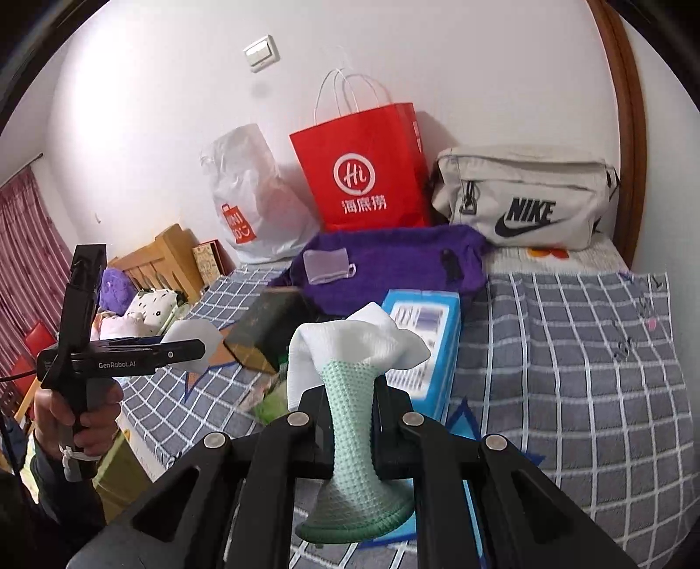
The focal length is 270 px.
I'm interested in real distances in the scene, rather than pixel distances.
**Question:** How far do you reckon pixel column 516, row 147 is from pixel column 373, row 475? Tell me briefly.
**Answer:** About 0.548 metres apart.

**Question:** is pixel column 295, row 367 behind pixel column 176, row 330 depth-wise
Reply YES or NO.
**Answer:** NO

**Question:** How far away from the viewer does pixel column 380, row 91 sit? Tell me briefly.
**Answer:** Approximately 0.442 metres.

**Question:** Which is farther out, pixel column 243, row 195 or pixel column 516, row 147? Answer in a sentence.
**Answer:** I'd go with pixel column 243, row 195.

